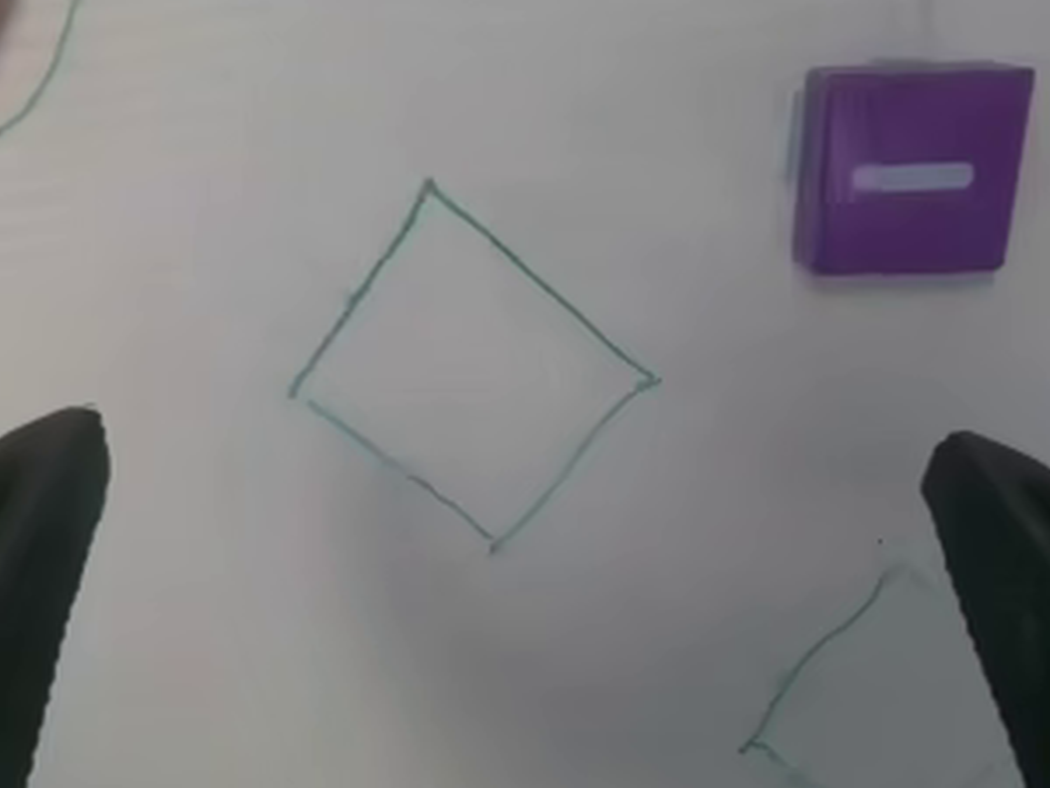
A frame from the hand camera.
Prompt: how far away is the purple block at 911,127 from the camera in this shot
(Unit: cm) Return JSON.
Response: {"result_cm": 16.6}

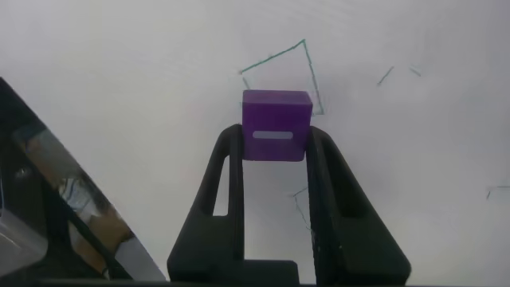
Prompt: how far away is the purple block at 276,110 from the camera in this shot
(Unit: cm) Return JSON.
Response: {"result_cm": 11.0}

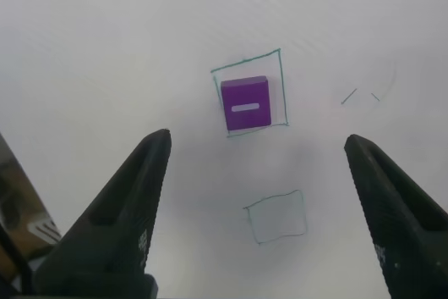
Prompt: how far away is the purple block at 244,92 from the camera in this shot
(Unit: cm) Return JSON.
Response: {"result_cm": 17.1}

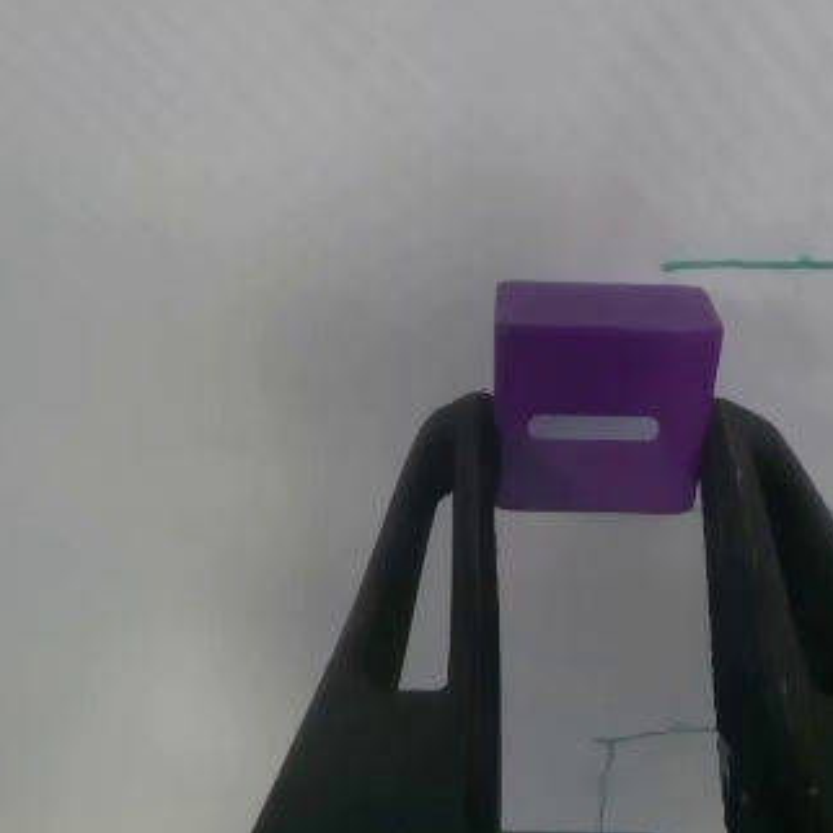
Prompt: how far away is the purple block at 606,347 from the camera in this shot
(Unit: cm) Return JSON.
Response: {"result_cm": 11.0}

